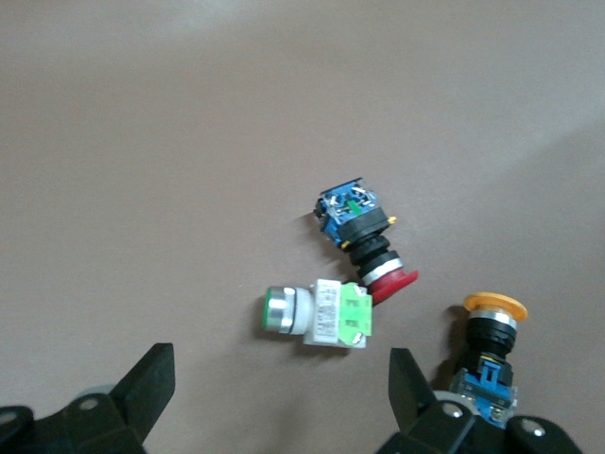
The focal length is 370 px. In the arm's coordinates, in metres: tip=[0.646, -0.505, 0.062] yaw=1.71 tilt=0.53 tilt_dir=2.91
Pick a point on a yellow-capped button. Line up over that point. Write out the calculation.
Yellow-capped button: pixel (490, 345)
Going straight down, the gripper lands at: (268, 374)
Gap right in the image ≈ 0.131 m
Gap up in the image ≈ 0.013 m
Image right, in the arm's axes = (cos(yaw), sin(yaw)) = (cos(1.71), sin(1.71)) = (-0.139, 0.990)
Image up, in the arm's axes = (-sin(yaw), cos(yaw)) = (-0.990, -0.139)
Move = gap right · image right + gap up · image up = 0.131 · (-0.139, 0.990) + 0.013 · (-0.990, -0.139) = (-0.031, 0.128) m
New position = tip + move = (0.646, -0.505) + (-0.031, 0.128) = (0.615, -0.377) m
Length of the move = √((-0.031)² + 0.128²) = 0.132 m
Lined up before moving (within 0.02 m)? 0.132 ≥ 0.02, so no
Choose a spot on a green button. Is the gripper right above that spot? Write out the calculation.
Green button: pixel (317, 314)
Going straight down, the gripper lands at: (268, 374)
Gap right in the image ≈ 0.025 m
Gap up in the image ≈ 0.031 m
Image right, in the arm's axes = (cos(yaw), sin(yaw)) = (cos(1.71), sin(1.71)) = (-0.139, 0.990)
Image up, in the arm's axes = (-sin(yaw), cos(yaw)) = (-0.990, -0.139)
Move = gap right · image right + gap up · image up = 0.025 · (-0.139, 0.990) + 0.031 · (-0.990, -0.139) = (-0.034, 0.020) m
New position = tip + move = (0.646, -0.505) + (-0.034, 0.020) = (0.612, -0.485) m
Length of the move = √((-0.034)² + 0.020²) = 0.039 m
Lined up (within 0.02 m)? 0.039 ≥ 0.02, so no
